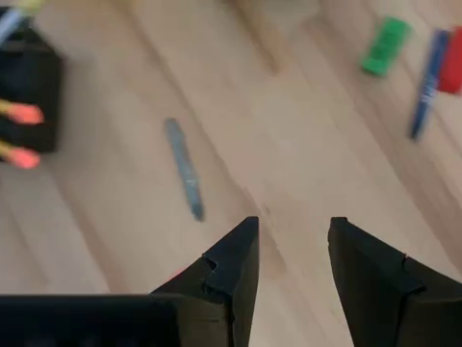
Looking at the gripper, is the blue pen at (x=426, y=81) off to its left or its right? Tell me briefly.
The blue pen at (x=426, y=81)? right.
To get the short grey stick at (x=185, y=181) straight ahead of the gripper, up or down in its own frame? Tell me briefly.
It's down.
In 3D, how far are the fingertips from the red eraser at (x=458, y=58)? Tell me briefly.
It's 21.6 cm.
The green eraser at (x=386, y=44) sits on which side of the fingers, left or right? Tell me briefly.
Right!
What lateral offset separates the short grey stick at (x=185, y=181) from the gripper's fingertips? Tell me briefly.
Estimate: 7.9 cm to the left.
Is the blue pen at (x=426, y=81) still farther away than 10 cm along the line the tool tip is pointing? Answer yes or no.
yes
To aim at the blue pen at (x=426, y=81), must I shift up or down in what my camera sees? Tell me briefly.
Direction: up.
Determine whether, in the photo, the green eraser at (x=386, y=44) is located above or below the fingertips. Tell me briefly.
In the photo, the green eraser at (x=386, y=44) is above the fingertips.
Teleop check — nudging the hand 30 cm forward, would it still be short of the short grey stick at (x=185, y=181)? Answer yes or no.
no
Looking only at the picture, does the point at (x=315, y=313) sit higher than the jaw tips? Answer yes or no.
No.
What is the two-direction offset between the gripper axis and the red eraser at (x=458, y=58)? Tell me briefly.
Shift 13.6 cm to the right and 5.7 cm up.
